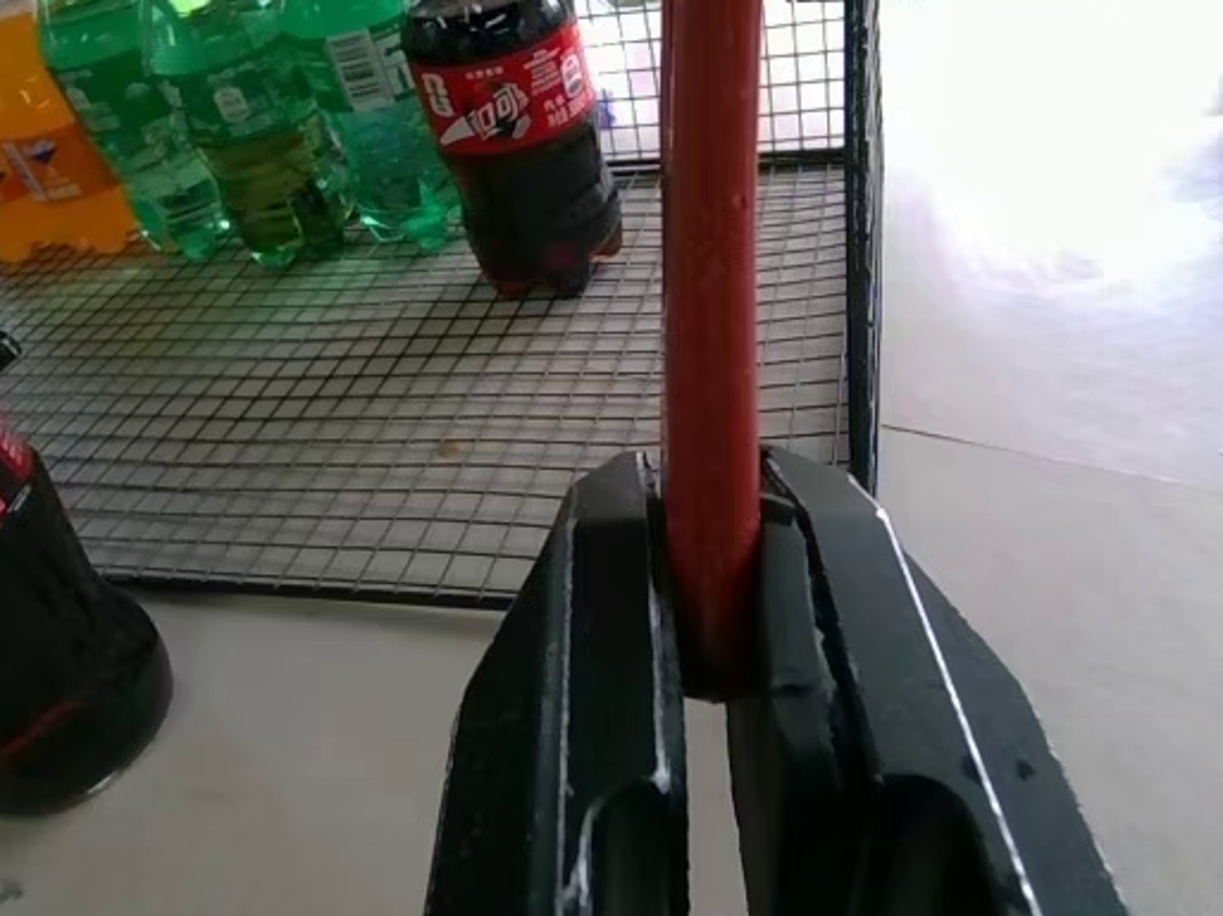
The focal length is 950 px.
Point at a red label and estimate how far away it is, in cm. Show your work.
Pixel: (516, 101)
Opposite edges: (430, 116), (587, 74)
Size in pixels = sqrt((587 - 430)^2 + (116 - 74)^2) = 163 px
Physical size ≈ 5.5 cm
Depth = focal length * physical size / size in pixels = 950 * 5.5 / 163 = 32.1 cm
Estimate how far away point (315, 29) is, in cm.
36.4
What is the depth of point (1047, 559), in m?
0.234
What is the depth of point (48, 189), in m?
0.450
